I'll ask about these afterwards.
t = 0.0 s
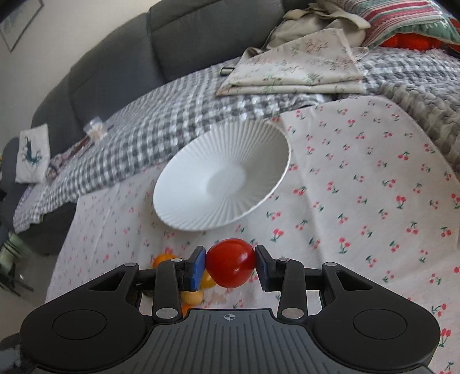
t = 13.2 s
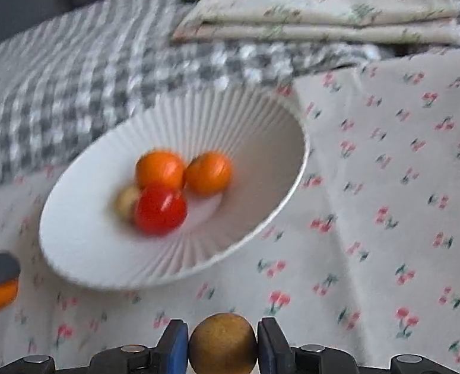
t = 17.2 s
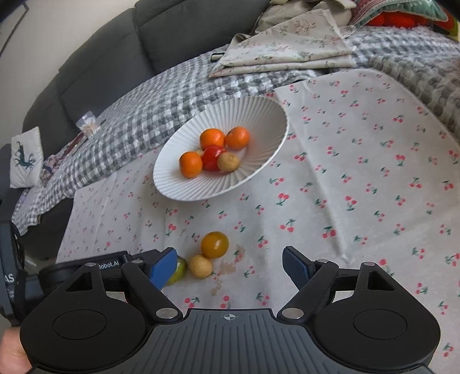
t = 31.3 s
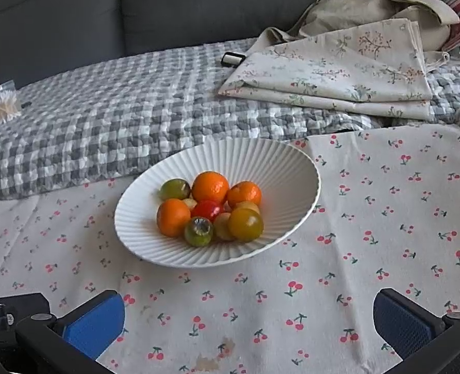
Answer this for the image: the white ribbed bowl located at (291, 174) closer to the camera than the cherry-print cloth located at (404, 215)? no
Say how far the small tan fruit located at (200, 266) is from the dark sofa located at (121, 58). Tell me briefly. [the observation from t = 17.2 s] Around 99.3 cm, point to point.
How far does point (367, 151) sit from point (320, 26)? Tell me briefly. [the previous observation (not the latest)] About 37.6 cm apart.
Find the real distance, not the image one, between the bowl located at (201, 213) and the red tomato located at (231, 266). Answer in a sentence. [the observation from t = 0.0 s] It comes to 16.5 cm.
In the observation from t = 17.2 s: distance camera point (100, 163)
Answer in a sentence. Point (100, 163) sits about 47.6 cm away.
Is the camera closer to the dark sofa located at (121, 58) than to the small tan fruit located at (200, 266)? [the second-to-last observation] no
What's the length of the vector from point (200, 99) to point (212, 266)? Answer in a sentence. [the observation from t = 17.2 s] The distance is about 33.3 cm.
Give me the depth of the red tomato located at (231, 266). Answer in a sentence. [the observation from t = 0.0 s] The depth is 12.4 cm.
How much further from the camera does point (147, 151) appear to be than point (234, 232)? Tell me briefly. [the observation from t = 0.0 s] 18.1 cm behind.
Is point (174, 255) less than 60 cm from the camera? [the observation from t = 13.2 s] yes
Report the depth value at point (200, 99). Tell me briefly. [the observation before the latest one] 40.4 cm from the camera.
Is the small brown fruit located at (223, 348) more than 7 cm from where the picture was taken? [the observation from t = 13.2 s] yes
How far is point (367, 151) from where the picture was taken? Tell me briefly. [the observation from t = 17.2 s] Somewhere near 21.9 cm.
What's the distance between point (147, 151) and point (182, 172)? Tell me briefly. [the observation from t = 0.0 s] About 15.3 cm, straight-line.
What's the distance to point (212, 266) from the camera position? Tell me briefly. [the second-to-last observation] About 22.0 cm.
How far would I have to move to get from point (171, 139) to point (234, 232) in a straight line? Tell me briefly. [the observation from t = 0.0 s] Estimated: 26.8 cm.
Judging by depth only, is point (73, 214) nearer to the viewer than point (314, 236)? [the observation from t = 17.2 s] no
